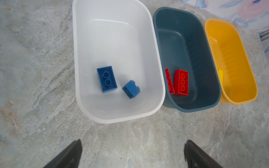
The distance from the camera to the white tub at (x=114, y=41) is 274 mm.
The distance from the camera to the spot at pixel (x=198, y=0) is 437 mm.
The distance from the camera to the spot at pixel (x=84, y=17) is 246 mm.
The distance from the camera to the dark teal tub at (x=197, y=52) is 321 mm.
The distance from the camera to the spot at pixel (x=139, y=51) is 289 mm.
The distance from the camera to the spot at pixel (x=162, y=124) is 273 mm.
